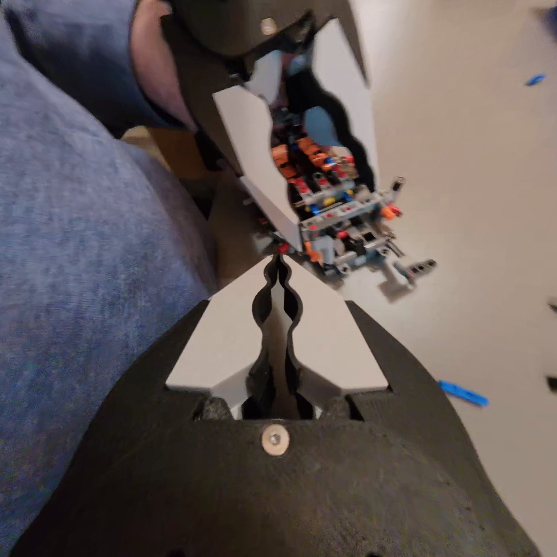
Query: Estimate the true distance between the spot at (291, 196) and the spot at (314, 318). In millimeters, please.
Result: 124mm
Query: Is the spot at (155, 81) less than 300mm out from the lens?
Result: yes
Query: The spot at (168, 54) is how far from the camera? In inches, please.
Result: 5in
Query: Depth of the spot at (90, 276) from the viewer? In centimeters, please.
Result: 9cm
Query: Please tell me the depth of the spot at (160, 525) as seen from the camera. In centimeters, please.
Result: 4cm
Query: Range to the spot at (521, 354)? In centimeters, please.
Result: 14cm
